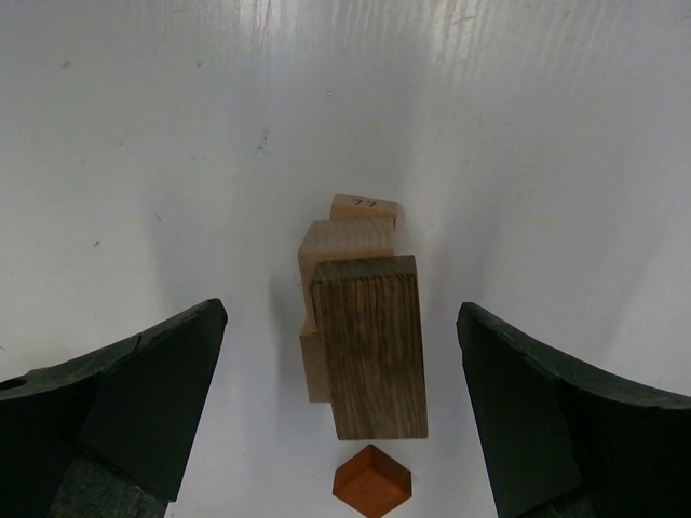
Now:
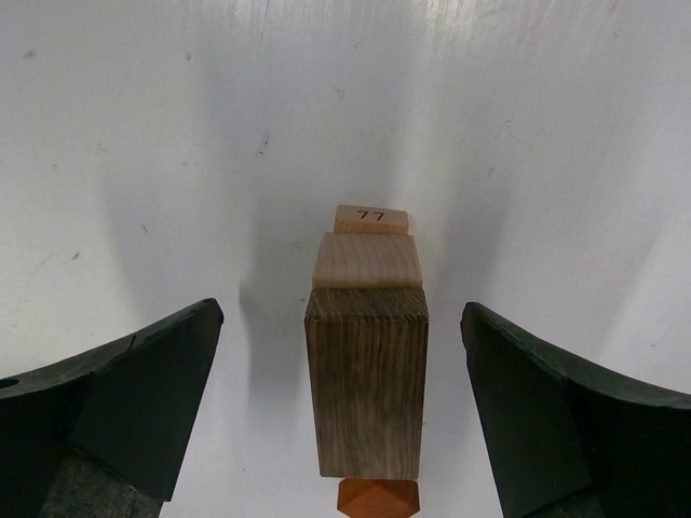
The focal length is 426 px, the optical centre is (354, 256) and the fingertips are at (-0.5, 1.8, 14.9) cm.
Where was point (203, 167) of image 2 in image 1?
[210, 161]
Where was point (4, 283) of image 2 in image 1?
[32, 269]
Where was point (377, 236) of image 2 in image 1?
[368, 219]
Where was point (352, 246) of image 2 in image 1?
[345, 227]
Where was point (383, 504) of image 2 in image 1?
[377, 489]
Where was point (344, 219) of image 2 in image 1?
[340, 204]
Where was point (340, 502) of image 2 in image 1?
[336, 486]
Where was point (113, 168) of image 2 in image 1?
[132, 163]
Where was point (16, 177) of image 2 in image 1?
[49, 171]
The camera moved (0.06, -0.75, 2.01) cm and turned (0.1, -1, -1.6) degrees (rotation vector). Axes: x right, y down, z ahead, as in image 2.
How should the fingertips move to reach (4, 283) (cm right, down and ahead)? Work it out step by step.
Same point in image 1: (32, 269)
Lens distortion: small
Without the rotation = (32, 269) rotated by (-0.1, 1, 1.6) degrees = (43, 261)
Parallax in x = 43 - 4 = 39 px
Pixels from centre = 43 - 354 = -311 px
Depth = (focal length * move right - pixels from centre * move ahead) / parallax = (426 * 0.06 - (-311) * 2.01) / 39 = (25.56 - (-625.11)) / 39 = 650.67 / 39 = 16.7 cm
Right of the camera ~ -13.9 cm
Down from the camera ~ 1.1 cm
From the fingertips = (right, down, depth) - fingertips = (-13.9, 1.1, 16.7) - (-0.5, 1.8, 14.9) = (-13.4, -0.7, 1.8) cm
Between the fingers? no
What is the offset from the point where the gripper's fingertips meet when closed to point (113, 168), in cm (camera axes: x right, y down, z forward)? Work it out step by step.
Same point in image 1: (132, 163)
Lens distortion: small
Without the rotation = (132, 163) rotated by (-0.1, 1, 1.6) degrees = (144, 159)
Parallax in x = 144 - 113 = 31 px
Pixels from centre = 144 - 354 = -210 px
Depth = (focal length * move right - pixels from centre * move ahead) / parallax = (426 * 0.06 - (-210) * 2.01) / 31 = (25.56 - (-422.1)) / 31 = 447.66 / 31 = 14.4 cm
Right of the camera = (x - centre x) * depth / focal length = (113 - 354) * 14.4 / 426 = -8.1 cm
Down from the camera = (y - centre y) * depth / focal length = (168 - 256) * 14.4 / 426 = -3.0 cm
From the fingertips = (right, down, depth) - fingertips = (-8.1, -3.0, 14.4) - (-0.5, 1.8, 14.9) = (-7.6, -4.8, -0.5) cm
Between the fingers? no
